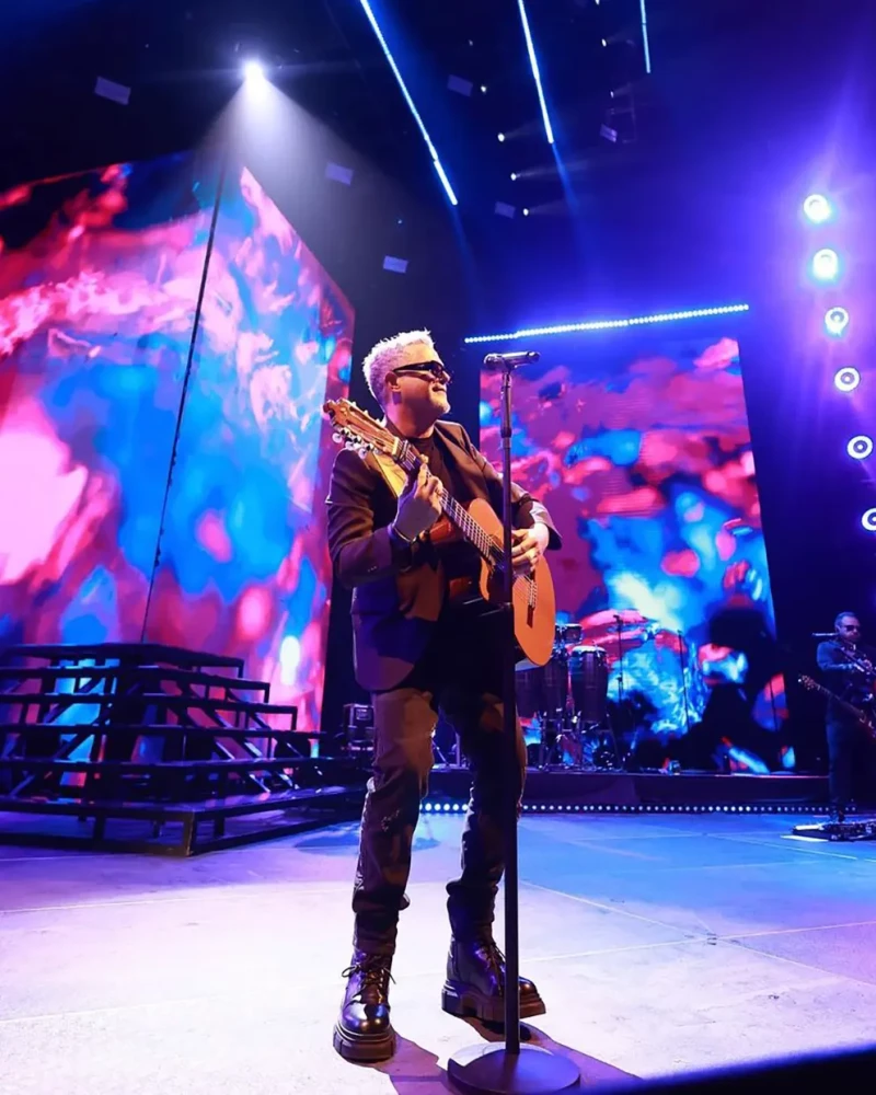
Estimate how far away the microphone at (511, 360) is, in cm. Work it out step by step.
Opposite edges: (483, 362), (538, 360)
Real size parallel to the image plane ≈ 15.8 cm
Size in the image = sqrt((538 - 483)^2 + (362 - 360)^2) = 55 px
Focal length ≈ 680 px
Distance from the camera = focal length * real size / size in the image = 680 * 15.8 / 55 = 195.3 cm
